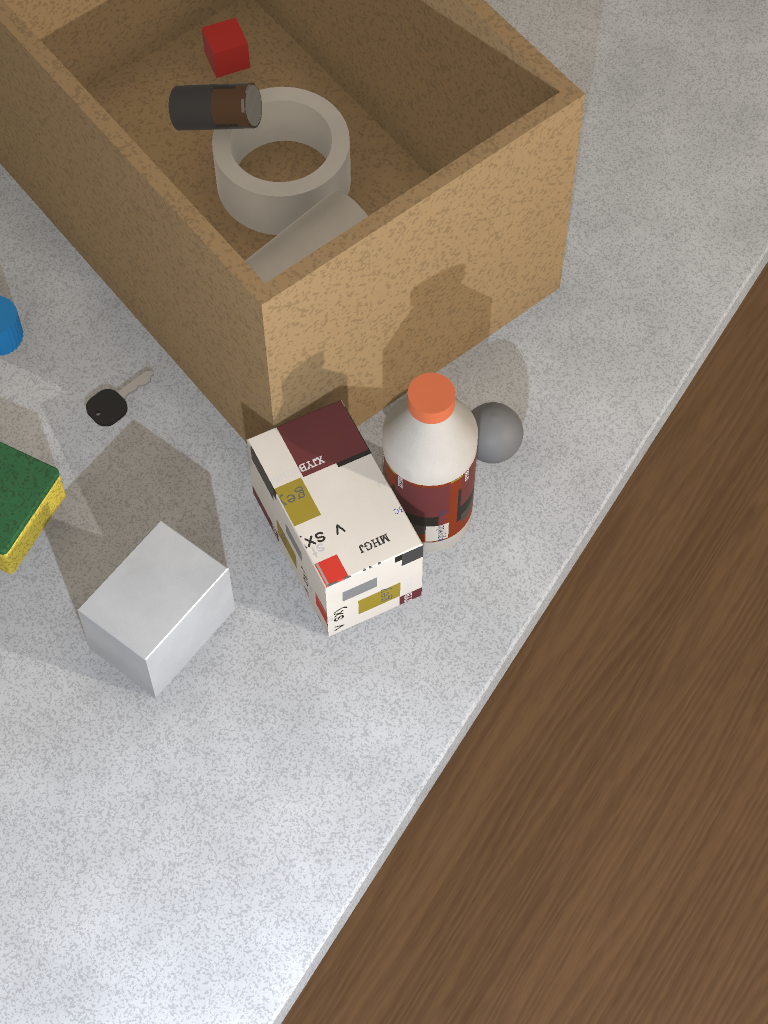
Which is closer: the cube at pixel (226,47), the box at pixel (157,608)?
the box
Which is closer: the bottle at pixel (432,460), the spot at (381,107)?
the bottle at pixel (432,460)
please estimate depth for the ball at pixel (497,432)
1.39 m
